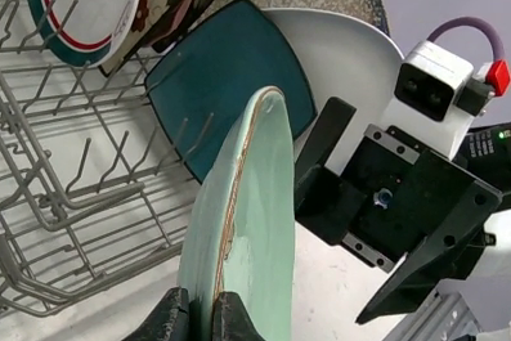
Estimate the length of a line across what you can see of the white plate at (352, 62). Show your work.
True span ≈ 10.5 cm
Edge pixels: (310, 83), (395, 44)
Apparent span = √((395 - 310)² + (83 - 44)²) = 94 px
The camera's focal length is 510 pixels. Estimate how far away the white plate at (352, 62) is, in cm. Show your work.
Depth = focal length × true span / apparent span = 510 × 10.5 / 94 = 57.0 cm
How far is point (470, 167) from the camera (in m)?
0.386
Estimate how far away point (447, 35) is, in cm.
85.6
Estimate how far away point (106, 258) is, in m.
0.573
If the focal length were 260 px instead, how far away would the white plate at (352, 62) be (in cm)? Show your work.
Depth = focal length × true span / apparent span = 260 × 10.5 / 94 = 29.0 cm
